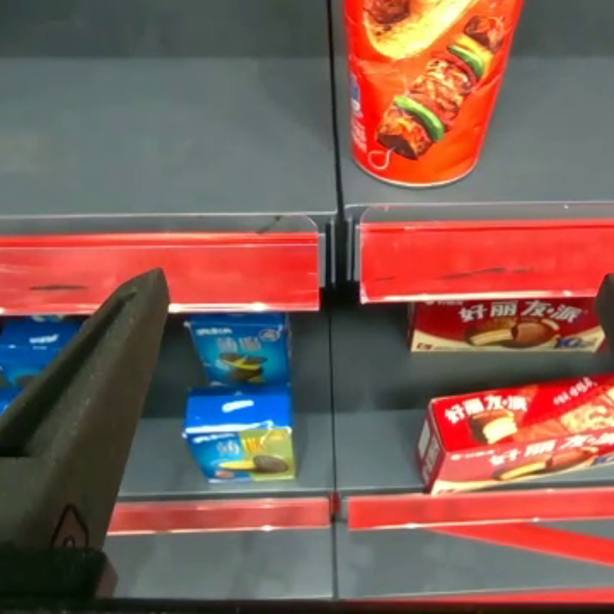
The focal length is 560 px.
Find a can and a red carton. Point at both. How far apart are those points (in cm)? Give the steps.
Can: pixel (427, 53), depth ~ 21.9 cm
Red carton: pixel (507, 435), depth ~ 51.1 cm
Gap in the image plane ~ 24.6 cm
Depth gap = 51.1 - 21.9 = 29.2 cm
Distance = sqrt(gap in the image plane**2 + depth gap**2) = sqrt(24.6**2 + 29.2**2) = 38.2 cm
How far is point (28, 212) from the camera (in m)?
0.260
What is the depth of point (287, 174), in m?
0.276
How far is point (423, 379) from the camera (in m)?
0.648
